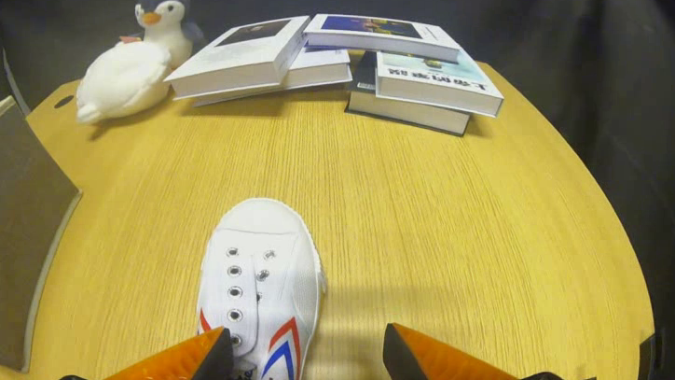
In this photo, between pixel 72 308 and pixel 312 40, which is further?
pixel 312 40

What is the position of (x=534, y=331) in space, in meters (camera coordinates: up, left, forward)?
(-0.139, -0.184, 0.206)

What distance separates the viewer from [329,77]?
15.58 inches

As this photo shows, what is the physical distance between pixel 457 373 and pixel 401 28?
1.786 feet

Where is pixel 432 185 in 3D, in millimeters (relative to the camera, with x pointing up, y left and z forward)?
(7, -103, 323)

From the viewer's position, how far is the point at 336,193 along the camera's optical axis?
306mm

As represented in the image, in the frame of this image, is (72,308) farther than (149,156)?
No

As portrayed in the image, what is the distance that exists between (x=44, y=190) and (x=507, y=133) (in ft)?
2.036

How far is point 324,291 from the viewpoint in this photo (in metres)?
0.231

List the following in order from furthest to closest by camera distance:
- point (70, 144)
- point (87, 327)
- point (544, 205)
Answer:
point (70, 144) → point (544, 205) → point (87, 327)

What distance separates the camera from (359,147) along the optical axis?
358mm

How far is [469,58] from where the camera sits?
1.436 ft

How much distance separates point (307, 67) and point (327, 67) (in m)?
0.027

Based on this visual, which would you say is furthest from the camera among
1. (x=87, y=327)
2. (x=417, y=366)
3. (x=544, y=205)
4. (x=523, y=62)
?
(x=523, y=62)

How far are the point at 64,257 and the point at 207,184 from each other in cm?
19.5

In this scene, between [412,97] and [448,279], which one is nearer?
[448,279]

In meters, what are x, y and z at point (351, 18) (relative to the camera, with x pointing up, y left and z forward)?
(0.369, -0.036, 0.489)

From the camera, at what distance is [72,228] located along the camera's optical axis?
25.4 cm

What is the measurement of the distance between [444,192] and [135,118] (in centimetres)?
46.2

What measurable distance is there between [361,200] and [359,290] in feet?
0.348

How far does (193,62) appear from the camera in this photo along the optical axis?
387mm

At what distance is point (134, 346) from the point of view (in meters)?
0.179

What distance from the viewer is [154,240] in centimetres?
25.3
